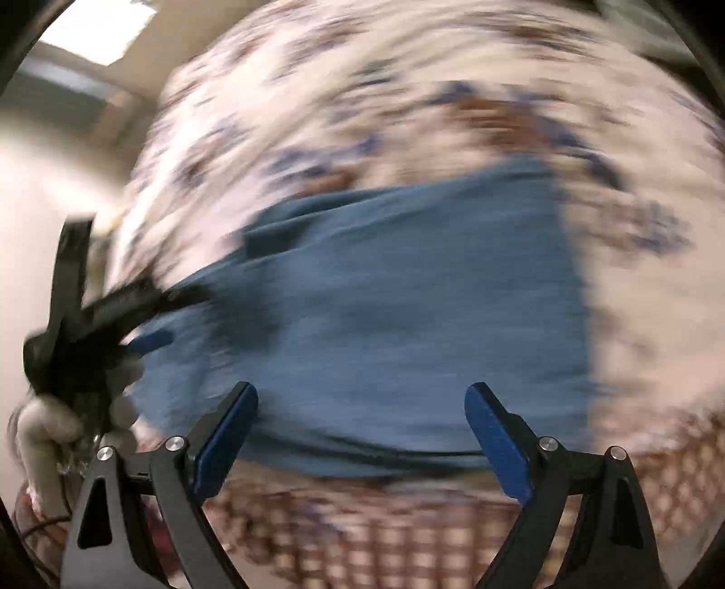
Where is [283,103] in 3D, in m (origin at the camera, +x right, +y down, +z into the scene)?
(-0.053, -0.139, 0.149)

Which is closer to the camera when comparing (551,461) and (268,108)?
(551,461)

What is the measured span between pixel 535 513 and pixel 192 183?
0.266 m

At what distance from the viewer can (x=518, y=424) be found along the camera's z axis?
2.92 inches

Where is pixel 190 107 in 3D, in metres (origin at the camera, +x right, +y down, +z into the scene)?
(-0.220, -0.257, 0.241)

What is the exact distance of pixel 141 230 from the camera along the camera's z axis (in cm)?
21.6

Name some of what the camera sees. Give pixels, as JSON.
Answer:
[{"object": "ceiling light", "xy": [94, 27]}, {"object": "patterned cloth", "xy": [362, 91]}, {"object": "pants", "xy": [408, 295]}]

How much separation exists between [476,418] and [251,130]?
21.6 cm

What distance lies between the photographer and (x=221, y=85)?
21.2 cm

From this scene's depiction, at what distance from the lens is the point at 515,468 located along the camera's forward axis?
0.061 meters

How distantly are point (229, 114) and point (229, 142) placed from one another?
47 mm

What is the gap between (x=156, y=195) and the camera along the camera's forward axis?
214 mm

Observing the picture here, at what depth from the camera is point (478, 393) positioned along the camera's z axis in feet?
0.310

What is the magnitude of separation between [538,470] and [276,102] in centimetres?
24.0

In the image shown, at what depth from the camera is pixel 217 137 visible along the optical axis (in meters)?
0.179

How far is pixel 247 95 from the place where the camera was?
0.175m
